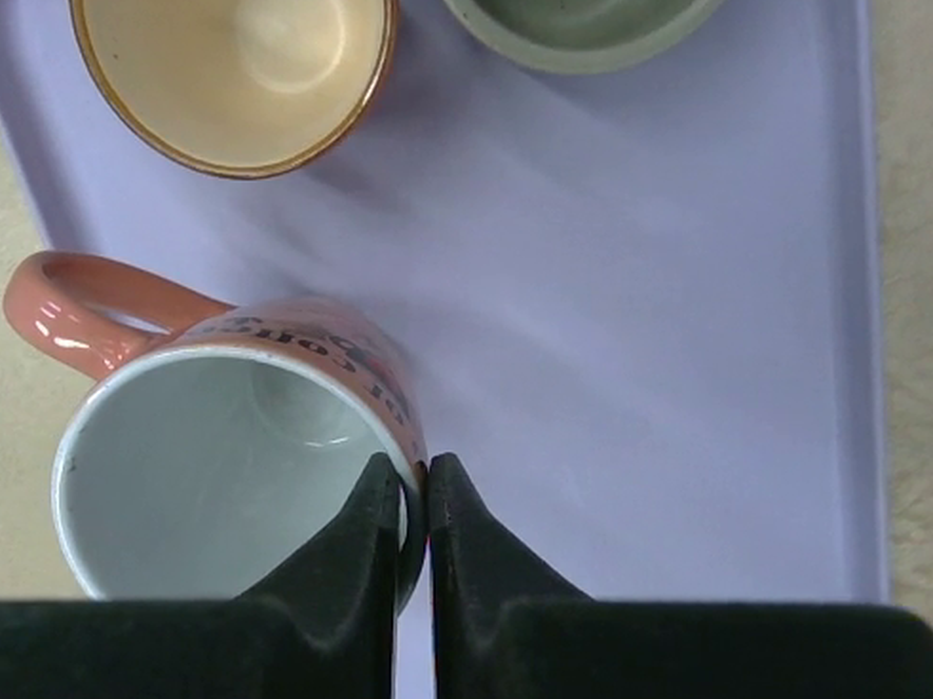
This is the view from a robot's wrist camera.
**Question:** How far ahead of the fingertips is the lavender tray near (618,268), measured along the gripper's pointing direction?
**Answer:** 3.1in

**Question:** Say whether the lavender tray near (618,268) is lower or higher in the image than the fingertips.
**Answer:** higher

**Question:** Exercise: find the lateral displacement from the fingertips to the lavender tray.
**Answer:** right by 2.3in

